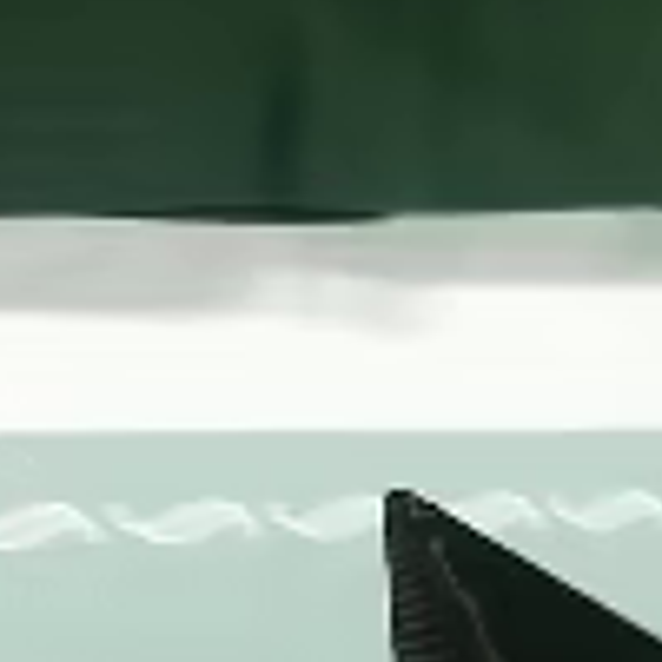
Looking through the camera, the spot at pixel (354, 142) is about 328 mm away.
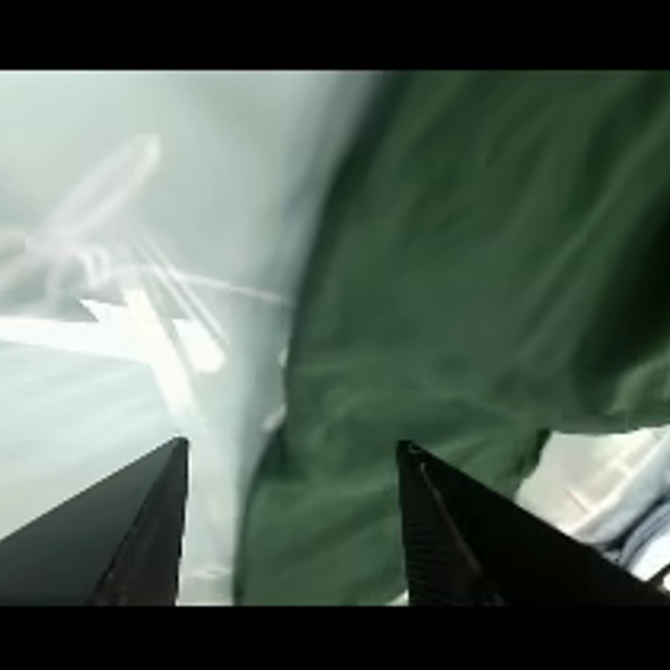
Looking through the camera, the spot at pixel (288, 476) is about 268 mm away.
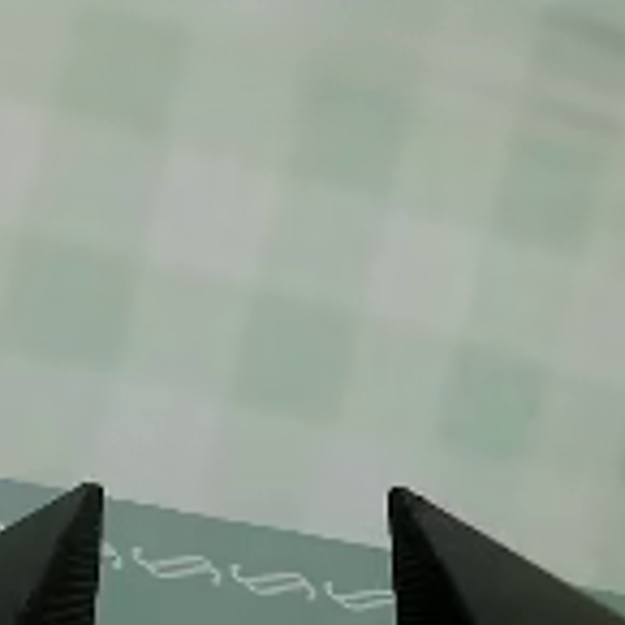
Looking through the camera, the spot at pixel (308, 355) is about 355 mm away.
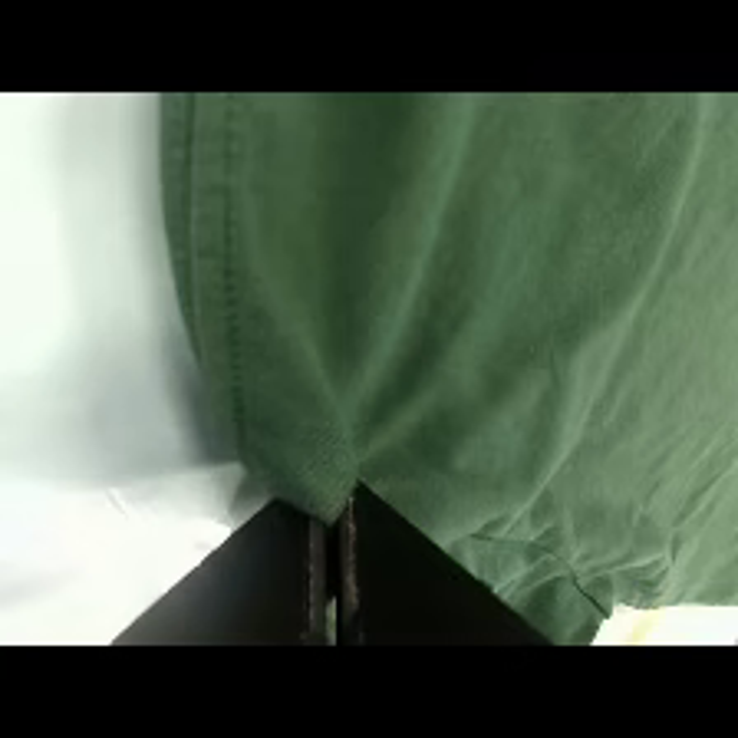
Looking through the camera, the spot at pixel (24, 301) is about 114 mm away.
